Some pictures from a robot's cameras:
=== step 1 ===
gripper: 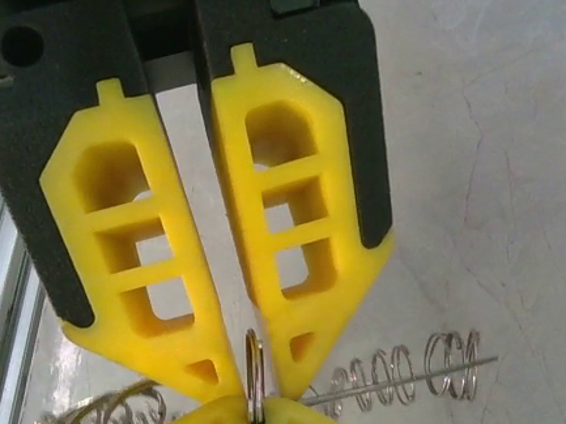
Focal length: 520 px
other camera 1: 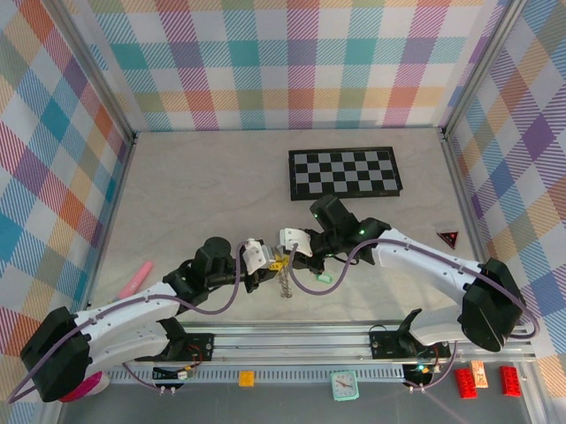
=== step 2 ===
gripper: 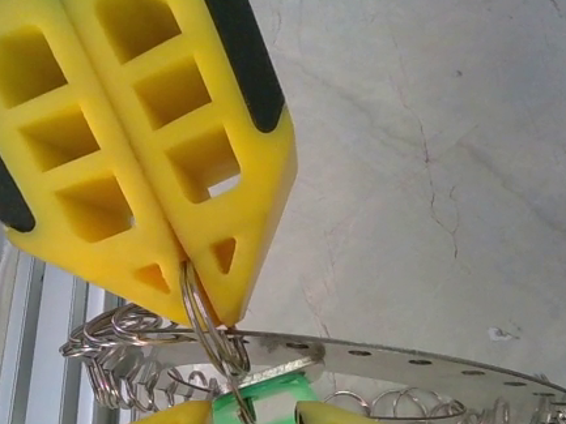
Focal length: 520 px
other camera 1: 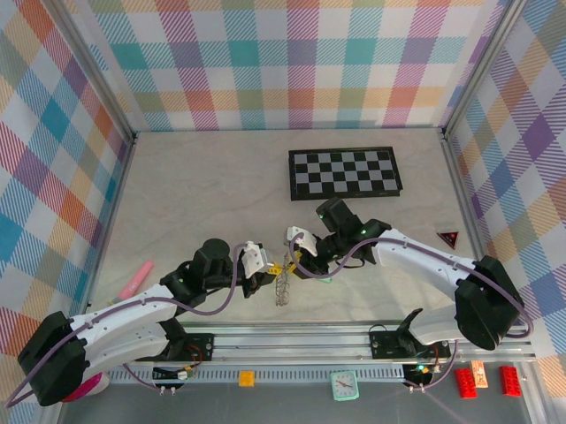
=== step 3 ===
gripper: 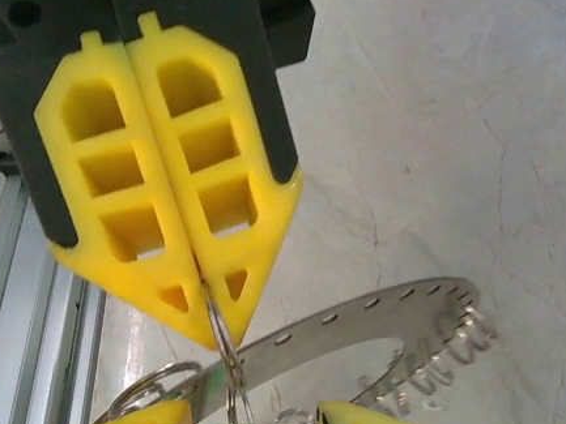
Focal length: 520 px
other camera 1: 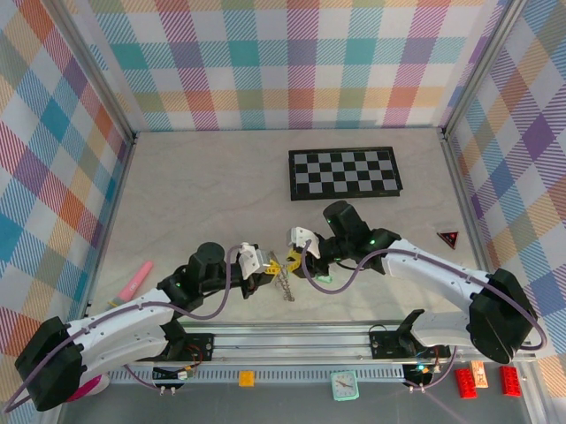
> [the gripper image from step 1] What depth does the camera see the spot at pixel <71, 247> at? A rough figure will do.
about 8 cm
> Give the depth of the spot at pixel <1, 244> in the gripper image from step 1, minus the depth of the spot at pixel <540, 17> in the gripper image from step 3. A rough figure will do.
-12 cm
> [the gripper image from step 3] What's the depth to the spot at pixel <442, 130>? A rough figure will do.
about 33 cm
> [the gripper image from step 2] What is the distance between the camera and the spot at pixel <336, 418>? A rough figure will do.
about 8 cm
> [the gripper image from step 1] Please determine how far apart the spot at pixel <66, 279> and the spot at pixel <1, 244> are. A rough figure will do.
about 21 cm
